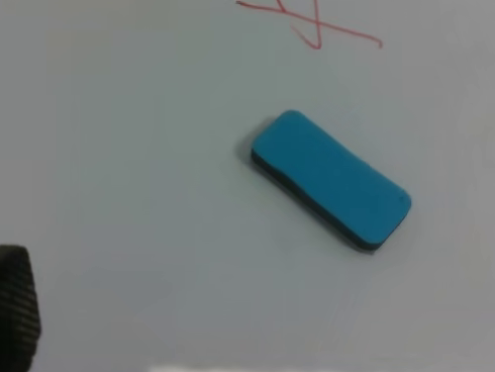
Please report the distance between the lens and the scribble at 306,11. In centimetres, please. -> Roughly 48.3 centimetres
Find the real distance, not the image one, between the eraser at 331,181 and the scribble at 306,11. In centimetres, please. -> Roughly 15.0 centimetres
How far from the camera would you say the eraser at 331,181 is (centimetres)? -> Roughly 40.6 centimetres
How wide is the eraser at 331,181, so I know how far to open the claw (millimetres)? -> Roughly 47 millimetres
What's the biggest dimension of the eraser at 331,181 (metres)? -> Roughly 0.108 metres
